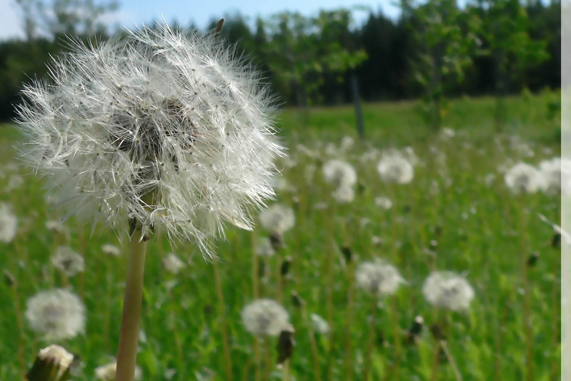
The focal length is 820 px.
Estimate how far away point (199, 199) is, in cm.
14.6
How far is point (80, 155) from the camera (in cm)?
14.3
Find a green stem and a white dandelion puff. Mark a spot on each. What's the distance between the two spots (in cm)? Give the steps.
Green stem: at (130, 313), depth ≈ 12.8 cm
White dandelion puff: at (153, 135), depth ≈ 14.0 cm
Offset in the image plane ≈ 2.8 cm
Depth offset = 14.0 − 12.8 = 1.2 cm
Total distance = √(offset in the image plane² + depth offset²) = √(2.8² + 1.2²) = 3.0 cm
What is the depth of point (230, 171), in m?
0.146
